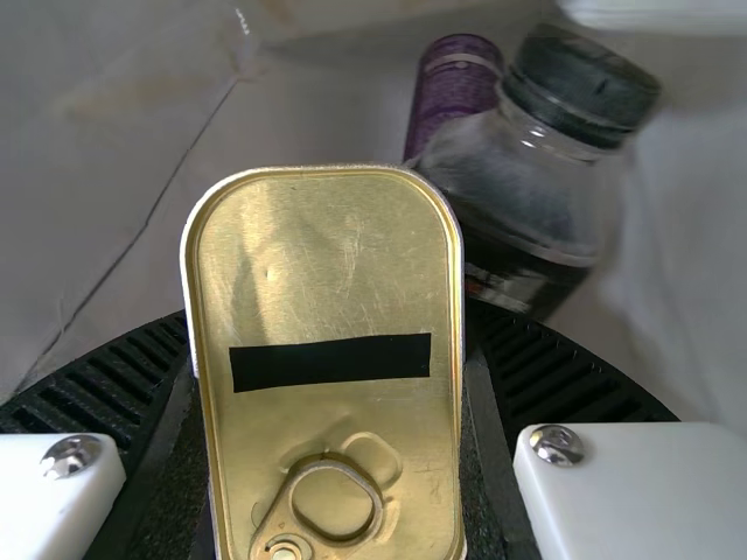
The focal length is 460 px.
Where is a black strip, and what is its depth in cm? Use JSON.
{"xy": [400, 356], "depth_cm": 9.5}
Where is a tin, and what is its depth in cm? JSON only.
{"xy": [322, 271], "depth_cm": 9.2}
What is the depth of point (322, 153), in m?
0.341
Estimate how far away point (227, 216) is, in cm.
8.9
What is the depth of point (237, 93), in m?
0.368
